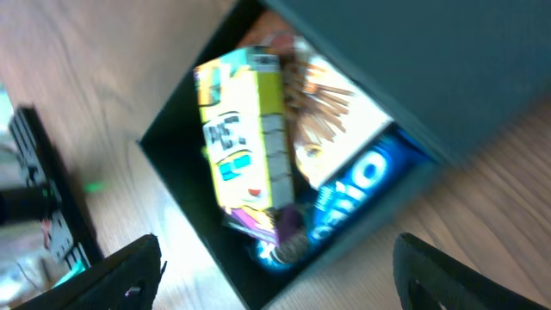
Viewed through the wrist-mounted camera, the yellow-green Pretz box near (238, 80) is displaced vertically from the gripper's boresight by 0.035 meters up.
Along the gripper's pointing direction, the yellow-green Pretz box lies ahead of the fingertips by 0.138 meters.
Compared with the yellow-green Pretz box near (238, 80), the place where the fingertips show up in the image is lower.
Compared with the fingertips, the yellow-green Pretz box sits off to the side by 0.027 meters to the left.
